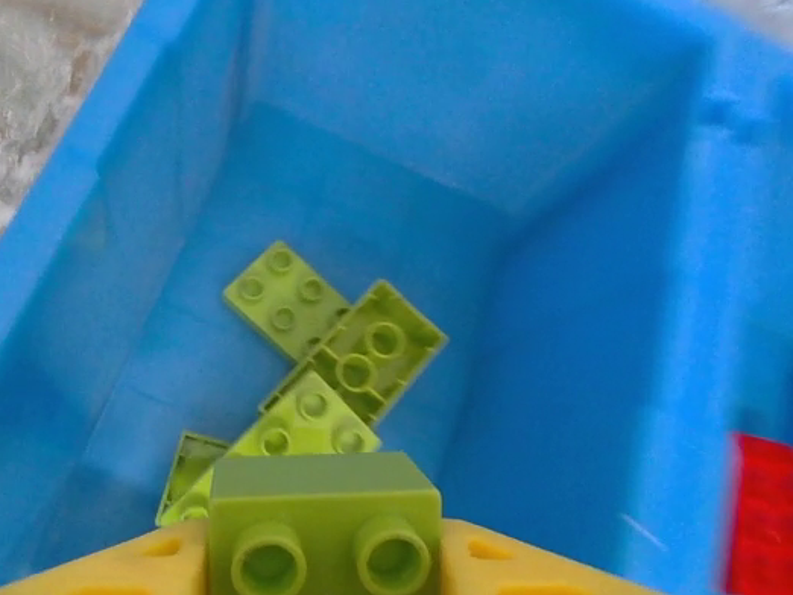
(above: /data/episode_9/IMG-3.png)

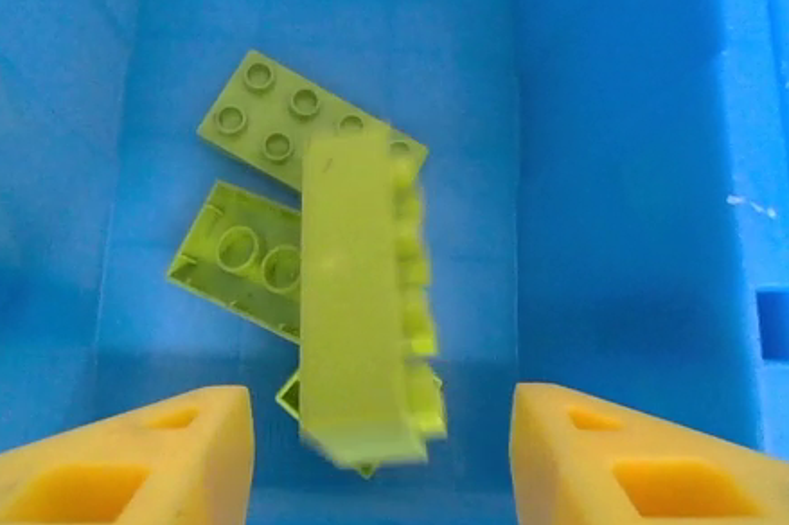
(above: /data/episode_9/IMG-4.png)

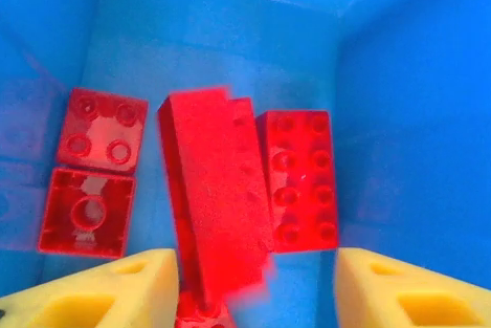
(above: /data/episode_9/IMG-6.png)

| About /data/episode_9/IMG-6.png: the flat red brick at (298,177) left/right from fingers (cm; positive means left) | -2 |
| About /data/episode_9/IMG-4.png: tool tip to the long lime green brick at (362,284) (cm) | 7 |
